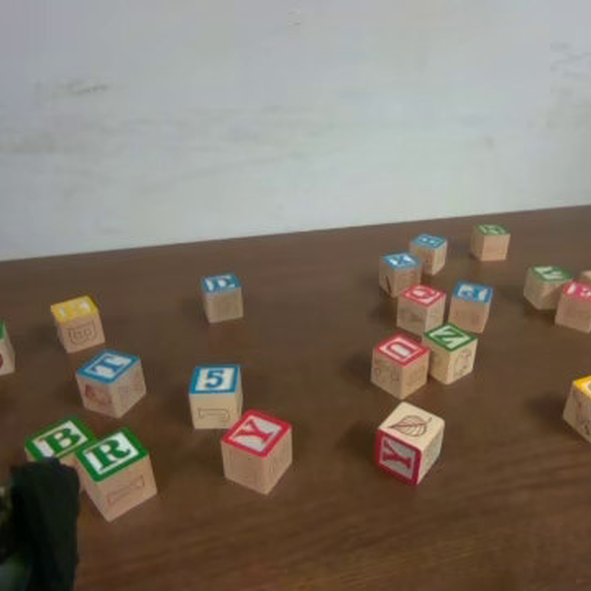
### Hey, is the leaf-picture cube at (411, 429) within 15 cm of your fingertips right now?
No

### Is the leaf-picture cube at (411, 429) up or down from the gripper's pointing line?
Down

